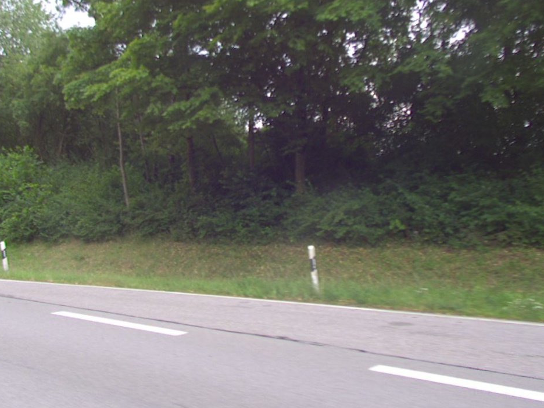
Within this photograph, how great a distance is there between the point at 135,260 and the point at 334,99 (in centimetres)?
819

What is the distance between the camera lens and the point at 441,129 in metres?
19.2

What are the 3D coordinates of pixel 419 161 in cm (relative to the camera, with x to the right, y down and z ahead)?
(443, -123, 1790)

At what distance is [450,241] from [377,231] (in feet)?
6.45

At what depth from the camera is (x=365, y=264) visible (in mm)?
15288

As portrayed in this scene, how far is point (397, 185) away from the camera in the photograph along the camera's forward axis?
1614 cm

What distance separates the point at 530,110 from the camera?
18.3 metres

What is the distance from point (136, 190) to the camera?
22.8 meters

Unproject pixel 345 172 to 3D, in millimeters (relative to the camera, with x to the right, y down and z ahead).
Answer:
(2509, -1060, 20161)

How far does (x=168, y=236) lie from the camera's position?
20.0 metres

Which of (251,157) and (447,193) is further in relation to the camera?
(251,157)

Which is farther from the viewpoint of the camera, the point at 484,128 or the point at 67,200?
the point at 67,200

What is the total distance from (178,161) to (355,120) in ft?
27.9

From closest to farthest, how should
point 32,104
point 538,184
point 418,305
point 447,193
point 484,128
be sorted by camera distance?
point 418,305, point 538,184, point 447,193, point 484,128, point 32,104

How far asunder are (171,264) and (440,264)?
812cm

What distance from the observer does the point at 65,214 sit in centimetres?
2290

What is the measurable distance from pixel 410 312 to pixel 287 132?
10310 millimetres

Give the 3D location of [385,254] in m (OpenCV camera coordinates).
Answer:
(2.93, 1.28, 15.34)

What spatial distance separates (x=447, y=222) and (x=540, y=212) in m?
2.27

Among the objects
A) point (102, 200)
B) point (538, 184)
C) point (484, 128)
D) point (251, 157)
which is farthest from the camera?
point (251, 157)

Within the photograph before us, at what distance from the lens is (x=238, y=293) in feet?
38.7

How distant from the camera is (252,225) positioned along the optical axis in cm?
1785

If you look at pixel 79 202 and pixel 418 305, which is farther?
pixel 79 202
